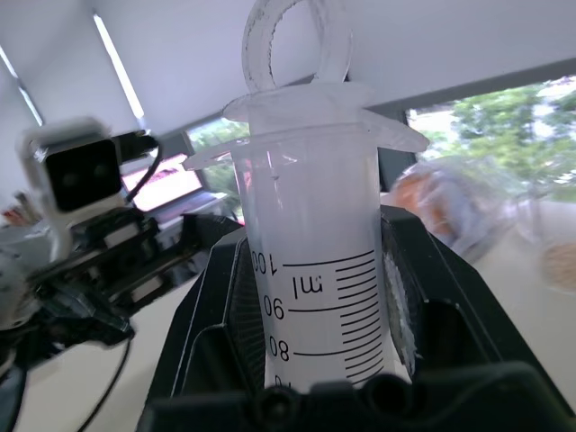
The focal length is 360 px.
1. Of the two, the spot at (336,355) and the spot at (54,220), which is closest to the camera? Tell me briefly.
Pretty sure it's the spot at (336,355).
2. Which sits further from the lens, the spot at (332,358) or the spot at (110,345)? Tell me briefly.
The spot at (110,345) is further.
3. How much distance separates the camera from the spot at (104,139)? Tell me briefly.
The camera is 7.8 in from the spot at (104,139).
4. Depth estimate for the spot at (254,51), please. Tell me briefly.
I'd estimate 3.2 in.
